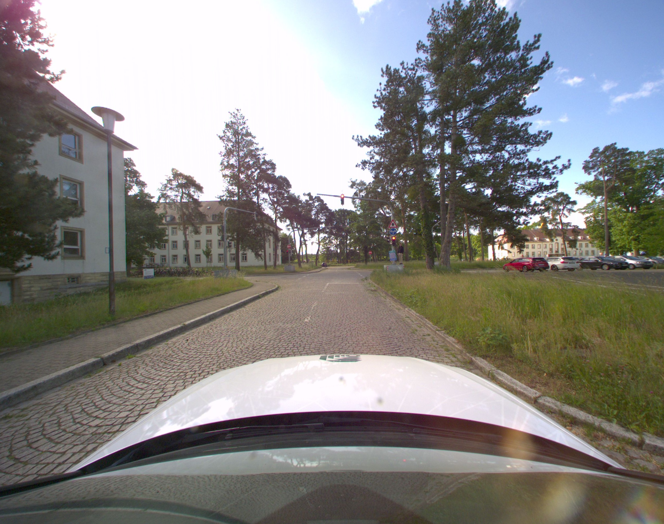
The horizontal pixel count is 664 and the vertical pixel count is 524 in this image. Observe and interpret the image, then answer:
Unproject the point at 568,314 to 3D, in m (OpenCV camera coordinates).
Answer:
(4.75, 1.09, 5.10)

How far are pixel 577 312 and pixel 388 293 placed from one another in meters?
7.15

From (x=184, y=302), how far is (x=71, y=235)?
1998 cm

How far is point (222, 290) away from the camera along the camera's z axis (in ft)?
40.4

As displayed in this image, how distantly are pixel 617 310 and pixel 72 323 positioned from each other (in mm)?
11101

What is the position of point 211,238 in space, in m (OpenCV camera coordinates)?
(-31.14, -5.44, 61.97)

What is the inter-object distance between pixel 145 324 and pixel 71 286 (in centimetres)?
1772

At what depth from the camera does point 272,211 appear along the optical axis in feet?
127

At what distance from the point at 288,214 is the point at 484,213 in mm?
28883

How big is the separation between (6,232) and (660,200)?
135ft

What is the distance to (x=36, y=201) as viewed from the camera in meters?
7.10

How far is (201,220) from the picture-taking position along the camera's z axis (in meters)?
51.9

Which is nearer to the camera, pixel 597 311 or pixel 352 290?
pixel 597 311

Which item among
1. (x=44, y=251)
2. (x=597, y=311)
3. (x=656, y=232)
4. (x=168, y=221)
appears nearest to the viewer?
(x=597, y=311)

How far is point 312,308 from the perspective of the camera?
7.93m

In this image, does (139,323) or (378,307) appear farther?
(378,307)

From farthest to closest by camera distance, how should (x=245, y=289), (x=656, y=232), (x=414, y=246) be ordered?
(x=414, y=246) > (x=656, y=232) > (x=245, y=289)

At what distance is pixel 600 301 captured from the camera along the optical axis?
5252mm

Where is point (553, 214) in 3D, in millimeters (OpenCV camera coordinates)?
(67033, -13937, 76757)

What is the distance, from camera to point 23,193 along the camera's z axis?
728cm

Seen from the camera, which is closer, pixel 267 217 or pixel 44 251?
pixel 44 251

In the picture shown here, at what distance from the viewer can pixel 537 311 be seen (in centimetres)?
562

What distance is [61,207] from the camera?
24.5 ft
